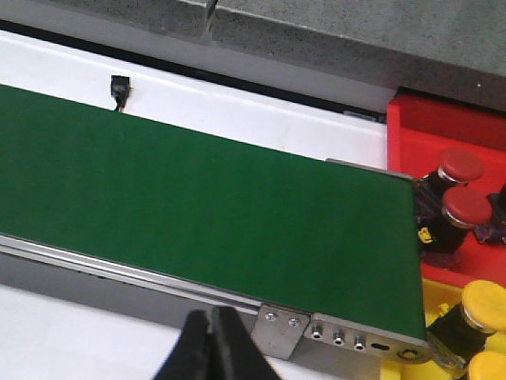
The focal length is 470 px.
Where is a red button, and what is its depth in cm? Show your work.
Pixel: (460, 164)
Edge pixels: (440, 164), (482, 164)
Size in the image = 482 - 440 = 42 px
True size ≈ 3.6 cm
Depth = focal length × true size / size in the image = 470 × 3.6 / 42 = 40.3 cm
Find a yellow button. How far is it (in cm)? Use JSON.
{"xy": [490, 304], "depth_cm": 31.5}
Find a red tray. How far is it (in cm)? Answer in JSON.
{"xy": [424, 126], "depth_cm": 53.9}
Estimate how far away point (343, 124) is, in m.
0.544
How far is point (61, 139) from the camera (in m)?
0.381
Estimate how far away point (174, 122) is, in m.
0.516
